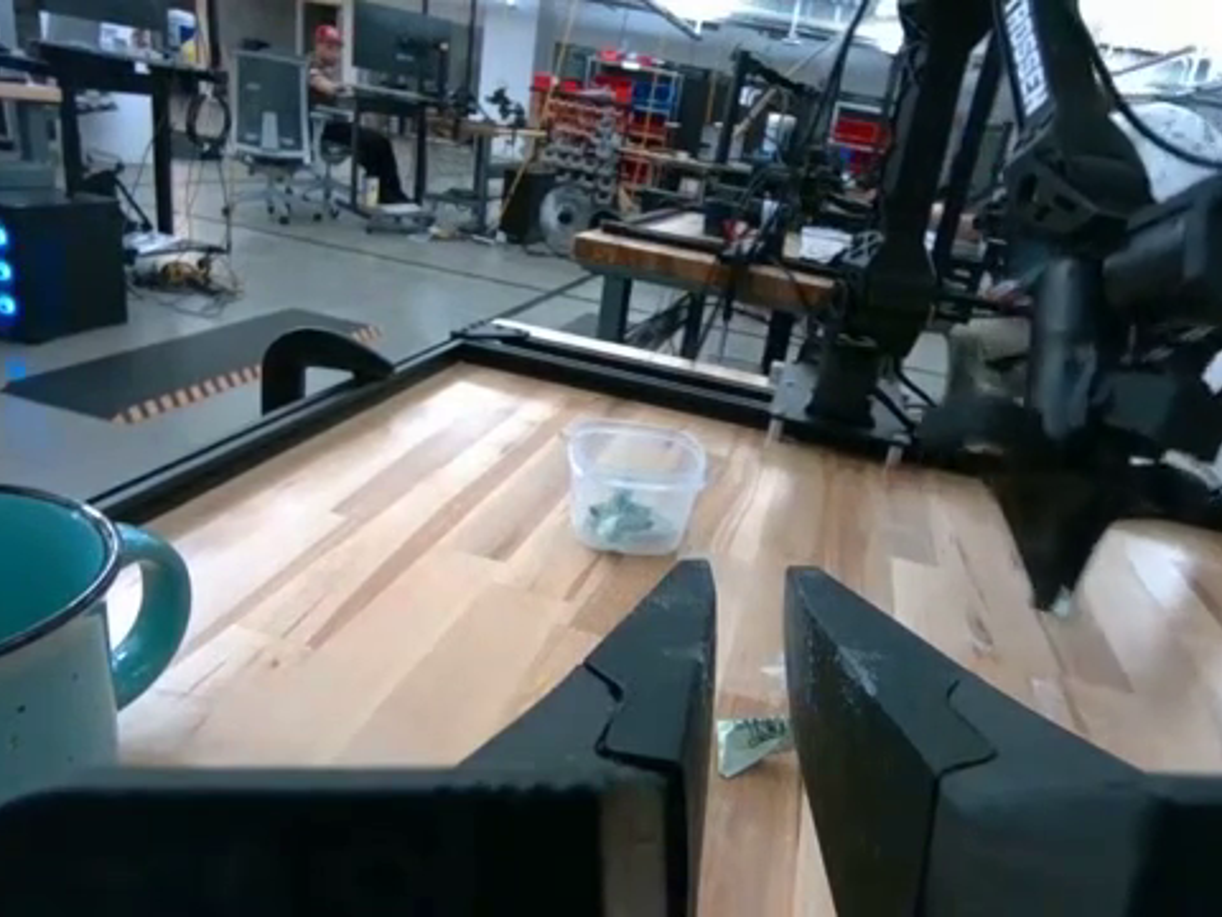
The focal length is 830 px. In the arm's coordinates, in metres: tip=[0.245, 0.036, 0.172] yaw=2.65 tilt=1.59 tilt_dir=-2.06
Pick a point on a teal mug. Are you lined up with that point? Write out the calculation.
Teal mug: at (1, 683)
Spot straight below the gripper: below the picture
Gap right in the picture ≈ -0.175 m
Gap up in the picture ≈ 0.082 m
Picture right, in the arm's axes = (cos(yaw), sin(yaw)) = (cos(2.65), sin(2.65)) = (-0.882, 0.472)
Picture up, in the arm's axes = (-sin(yaw), cos(yaw)) = (-0.472, -0.882)
Move = gap right * picture right + gap up * picture up = -0.175 * (-0.882, 0.472) + 0.082 * (-0.472, -0.882) = (0.116, -0.155) m
Target = tip + move = (0.245, 0.036) + (0.116, -0.155) = (0.361, -0.119) m
Length of the move = sqrt(0.116^2 + (-0.155)^2) = 0.194 m
Lined up (within 0.02 m)? 0.194 >= 0.02, so no
